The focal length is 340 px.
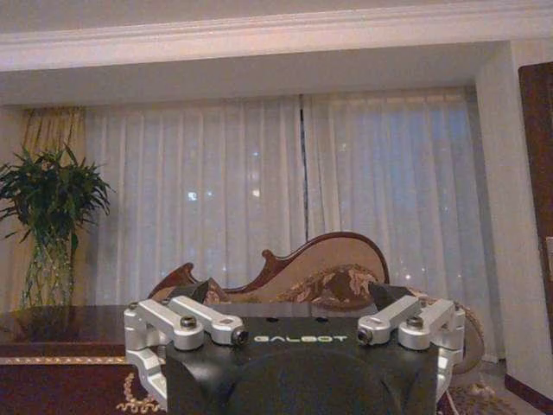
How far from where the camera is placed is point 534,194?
1973 mm

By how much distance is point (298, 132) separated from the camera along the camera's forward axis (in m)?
3.11

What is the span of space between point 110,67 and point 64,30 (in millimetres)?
401

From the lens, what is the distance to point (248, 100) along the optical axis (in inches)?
125.20

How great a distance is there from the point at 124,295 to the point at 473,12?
344.7 centimetres

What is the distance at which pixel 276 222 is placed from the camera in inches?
118.99

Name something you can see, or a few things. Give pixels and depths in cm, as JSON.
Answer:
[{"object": "table", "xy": [52, 333], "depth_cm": 77.1}]

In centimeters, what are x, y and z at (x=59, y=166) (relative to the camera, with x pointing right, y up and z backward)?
(-148.7, 30.2, -233.4)

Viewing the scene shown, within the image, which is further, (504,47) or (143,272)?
(143,272)

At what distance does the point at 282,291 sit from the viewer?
6.992ft

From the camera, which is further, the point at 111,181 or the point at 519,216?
the point at 111,181

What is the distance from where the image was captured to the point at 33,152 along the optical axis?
306.7cm

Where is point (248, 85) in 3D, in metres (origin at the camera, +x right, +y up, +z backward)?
(-0.198, 1.016, -2.752)

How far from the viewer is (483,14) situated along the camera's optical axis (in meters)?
2.17

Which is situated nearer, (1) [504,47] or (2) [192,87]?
(1) [504,47]

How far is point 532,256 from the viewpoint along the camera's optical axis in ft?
6.60

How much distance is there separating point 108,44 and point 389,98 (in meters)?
2.38

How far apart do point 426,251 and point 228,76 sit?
2.18 m
